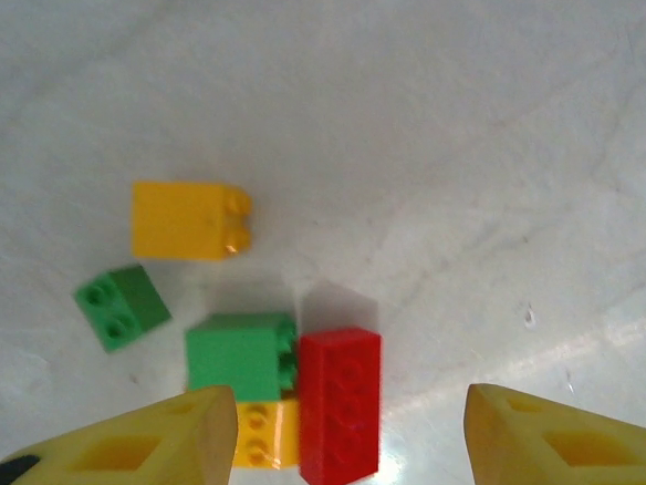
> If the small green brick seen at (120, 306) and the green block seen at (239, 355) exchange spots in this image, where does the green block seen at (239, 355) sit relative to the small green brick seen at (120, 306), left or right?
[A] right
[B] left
[B] left
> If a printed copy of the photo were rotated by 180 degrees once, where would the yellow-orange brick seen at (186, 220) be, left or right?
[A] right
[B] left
[A] right
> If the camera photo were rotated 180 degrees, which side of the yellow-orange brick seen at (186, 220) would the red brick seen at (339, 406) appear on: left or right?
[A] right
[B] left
[B] left
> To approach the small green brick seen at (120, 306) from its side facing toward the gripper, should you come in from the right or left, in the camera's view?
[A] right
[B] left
[A] right
